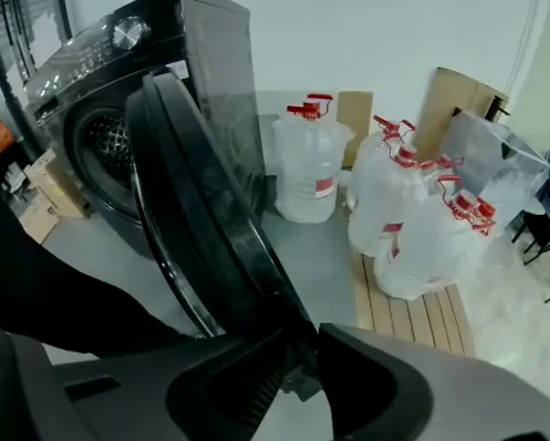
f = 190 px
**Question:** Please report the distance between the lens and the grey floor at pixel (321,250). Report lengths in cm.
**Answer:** About 81.4 centimeters.

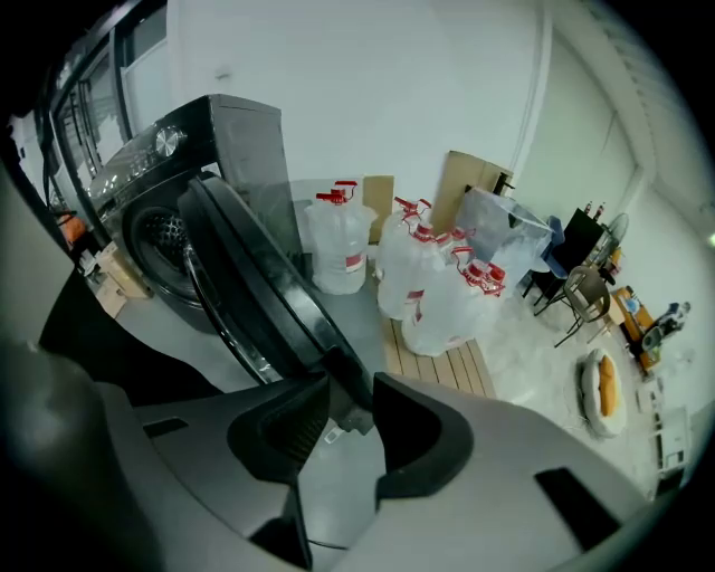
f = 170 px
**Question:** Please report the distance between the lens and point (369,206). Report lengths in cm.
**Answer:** About 105.7 centimeters.

